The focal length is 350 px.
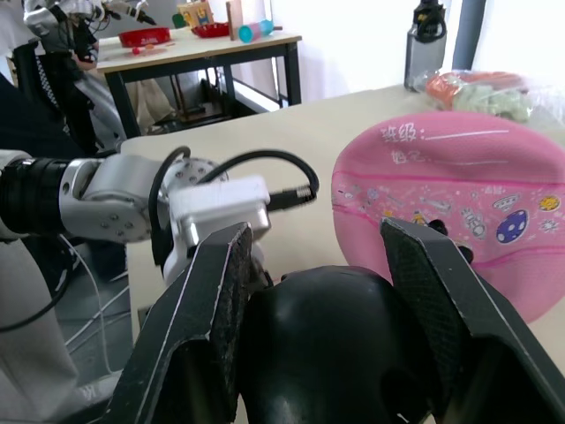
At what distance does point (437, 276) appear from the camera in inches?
2.59

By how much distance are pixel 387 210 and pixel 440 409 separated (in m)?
0.218

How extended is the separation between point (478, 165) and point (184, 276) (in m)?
0.237

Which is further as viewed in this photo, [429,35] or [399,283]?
[429,35]

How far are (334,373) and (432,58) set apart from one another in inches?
31.87

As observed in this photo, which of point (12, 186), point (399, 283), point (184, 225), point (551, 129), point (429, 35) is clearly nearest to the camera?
point (399, 283)

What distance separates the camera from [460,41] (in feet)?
2.874

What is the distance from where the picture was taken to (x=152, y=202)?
23.2 centimetres

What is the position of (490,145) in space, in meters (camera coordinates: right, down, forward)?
(0.140, -0.043, 0.232)

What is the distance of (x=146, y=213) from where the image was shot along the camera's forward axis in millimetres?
253

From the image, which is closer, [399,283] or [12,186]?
[399,283]

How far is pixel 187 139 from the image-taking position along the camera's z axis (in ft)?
2.229

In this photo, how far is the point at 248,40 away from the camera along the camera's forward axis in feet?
4.291

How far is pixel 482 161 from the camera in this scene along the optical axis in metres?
0.238

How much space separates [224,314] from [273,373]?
0.015 m

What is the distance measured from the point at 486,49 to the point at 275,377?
1.005m

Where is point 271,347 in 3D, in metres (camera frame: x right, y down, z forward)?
(-0.002, 0.028, 0.071)

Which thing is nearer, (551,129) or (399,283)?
(399,283)

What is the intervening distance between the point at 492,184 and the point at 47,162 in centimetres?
33.3

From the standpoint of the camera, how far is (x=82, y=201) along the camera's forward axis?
0.249 metres

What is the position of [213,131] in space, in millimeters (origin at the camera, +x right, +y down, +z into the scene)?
(-141, -157, 699)

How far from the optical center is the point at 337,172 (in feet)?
0.933

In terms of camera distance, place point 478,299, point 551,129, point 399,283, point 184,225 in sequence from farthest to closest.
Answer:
point 551,129
point 184,225
point 399,283
point 478,299
